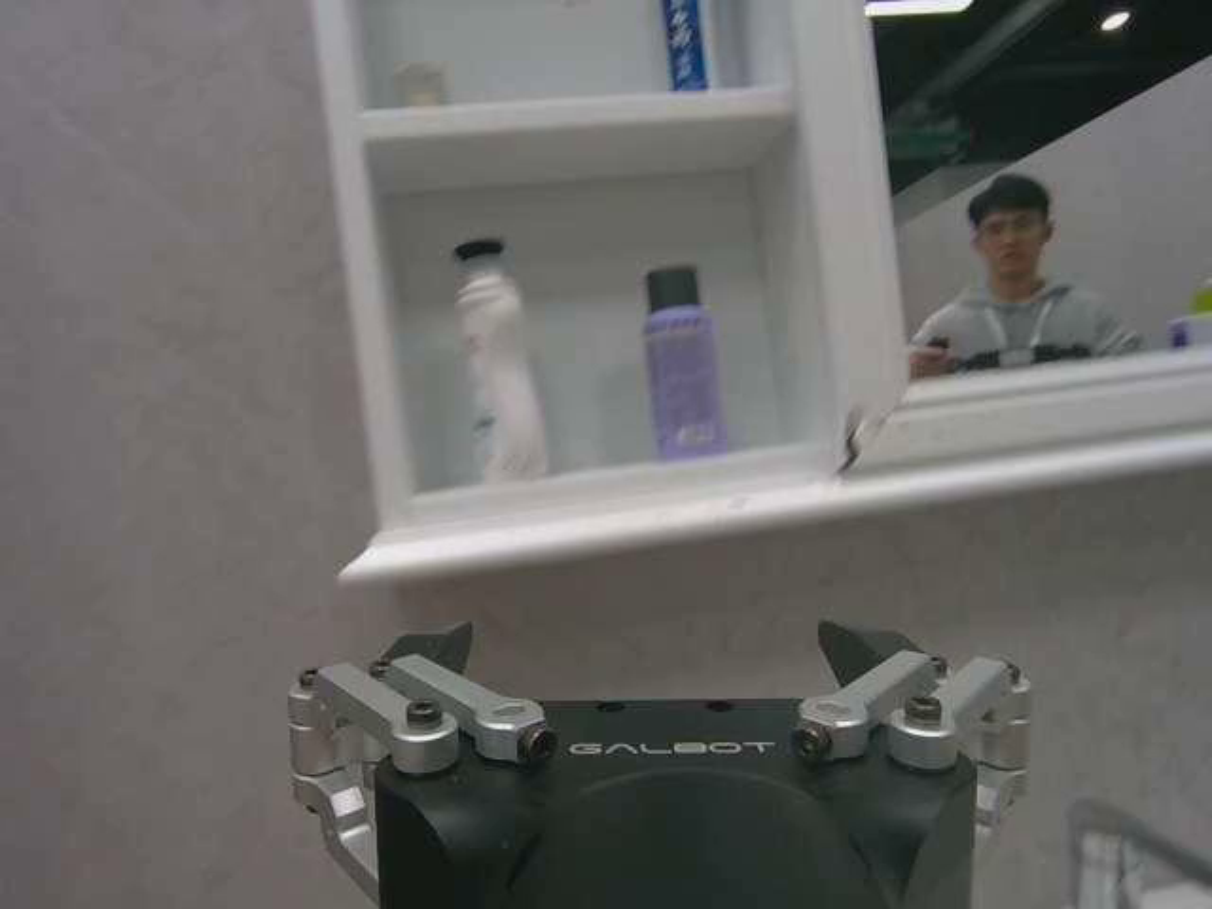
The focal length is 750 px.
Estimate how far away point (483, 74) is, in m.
0.530
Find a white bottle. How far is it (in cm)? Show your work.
Location: (497, 362)
Opposite edges: (483, 240), (517, 480)
Apparent span = √((517 - 483)² + (480 - 240)²) = 242 px
True span ≈ 14.6 cm
Depth = focal length × true span / apparent span = 750 × 14.6 / 242 = 45.2 cm
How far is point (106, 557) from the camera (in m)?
0.512
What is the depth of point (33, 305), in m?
0.506
